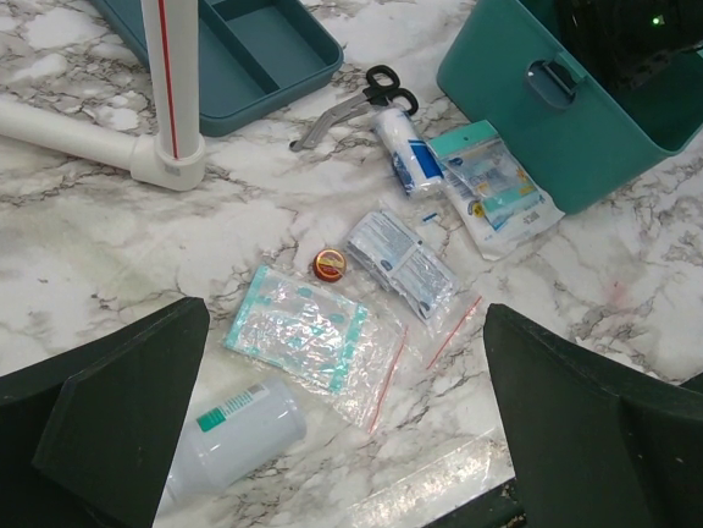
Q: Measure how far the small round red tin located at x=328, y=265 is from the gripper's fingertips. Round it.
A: It's 22 cm.
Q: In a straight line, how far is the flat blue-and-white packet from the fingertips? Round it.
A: My estimate: 32 cm.
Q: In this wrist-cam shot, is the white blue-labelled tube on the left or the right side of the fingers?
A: Confirmed: right.
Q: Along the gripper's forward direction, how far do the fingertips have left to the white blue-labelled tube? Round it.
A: Roughly 25 cm.
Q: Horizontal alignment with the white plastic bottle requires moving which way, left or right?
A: Hmm, left.
